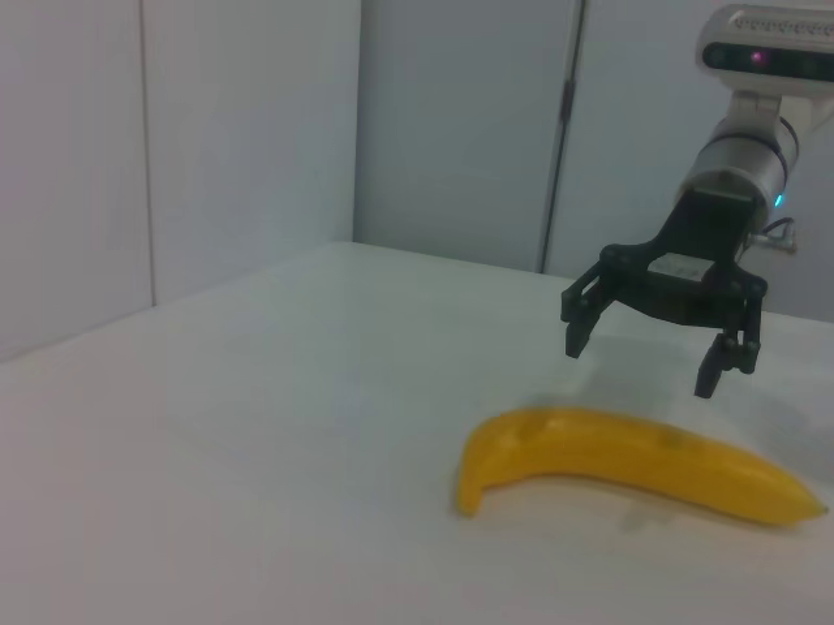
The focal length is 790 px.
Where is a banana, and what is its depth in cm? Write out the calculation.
Location: (626, 461)
Edges: (460, 460), (784, 470)
Apparent size = √((784 − 460)² + (470 − 460)²) = 324 px
Physical size ≈ 17.4 cm
Depth = focal length × physical size ÷ apparent size = 790 × 17.4 ÷ 324 = 42.4 cm
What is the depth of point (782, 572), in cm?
38.6
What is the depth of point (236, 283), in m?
0.782
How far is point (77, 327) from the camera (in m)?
0.608
